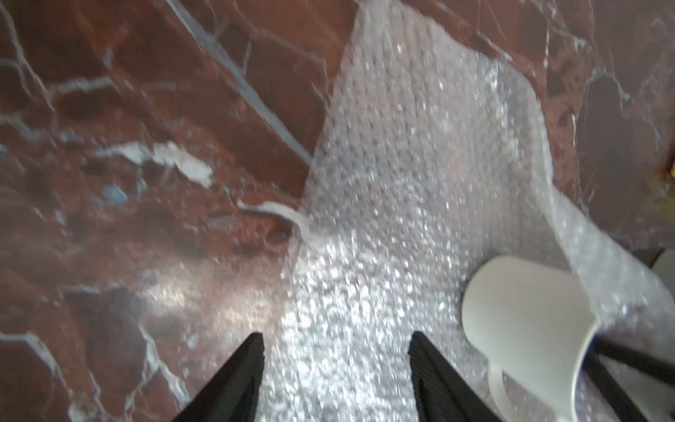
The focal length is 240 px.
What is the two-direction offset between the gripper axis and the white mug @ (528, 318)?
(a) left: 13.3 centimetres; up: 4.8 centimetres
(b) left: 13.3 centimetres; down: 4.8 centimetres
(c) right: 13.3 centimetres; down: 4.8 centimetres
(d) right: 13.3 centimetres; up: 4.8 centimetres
c

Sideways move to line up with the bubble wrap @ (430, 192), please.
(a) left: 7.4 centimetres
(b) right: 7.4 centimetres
b

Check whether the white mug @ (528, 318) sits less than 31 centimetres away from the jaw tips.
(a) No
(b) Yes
b

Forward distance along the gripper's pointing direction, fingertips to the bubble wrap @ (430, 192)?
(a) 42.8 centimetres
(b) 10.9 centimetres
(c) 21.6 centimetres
b

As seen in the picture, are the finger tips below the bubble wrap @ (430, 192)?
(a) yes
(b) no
a

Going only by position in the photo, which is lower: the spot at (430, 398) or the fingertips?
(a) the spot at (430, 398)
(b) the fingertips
a

